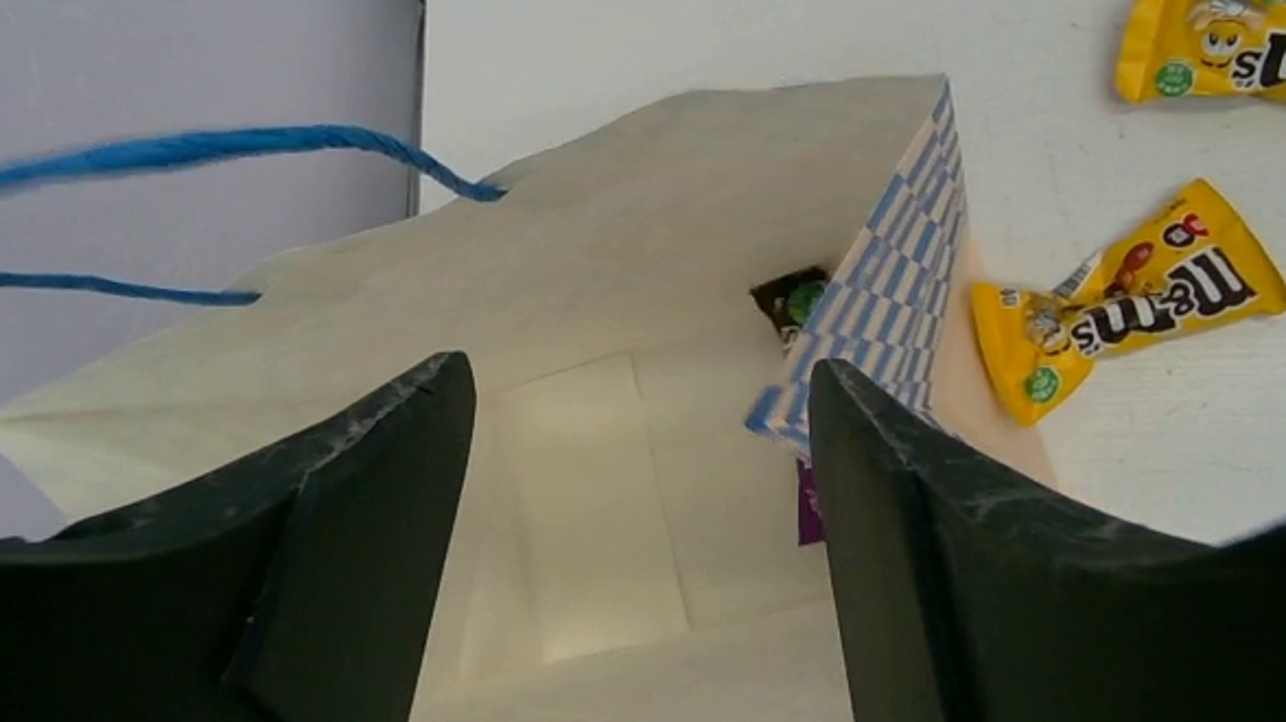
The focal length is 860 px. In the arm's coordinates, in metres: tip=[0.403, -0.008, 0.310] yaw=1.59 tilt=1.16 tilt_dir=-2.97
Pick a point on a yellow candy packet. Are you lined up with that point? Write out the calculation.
Yellow candy packet: pixel (1193, 272)
Where the gripper would land if lowered straight down: (865, 454)
Gap right in the image ≈ 0.142 m
Gap up in the image ≈ 0.069 m
Image right, in the arm's axes = (cos(yaw), sin(yaw)) = (cos(1.59), sin(1.59)) = (-0.019, 1.000)
Image up, in the arm's axes = (-sin(yaw), cos(yaw)) = (-1.000, -0.019)
Move = gap right × image right + gap up × image up = 0.142 × (-0.019, 1.000) + 0.069 × (-1.000, -0.019) = (-0.072, 0.141) m
New position = tip + move = (0.403, -0.008) + (-0.072, 0.141) = (0.331, 0.133) m
Length of the move = √((-0.072)² + 0.141²) = 0.158 m
Lined up (within 0.02 m)? 0.158 ≥ 0.02, so no
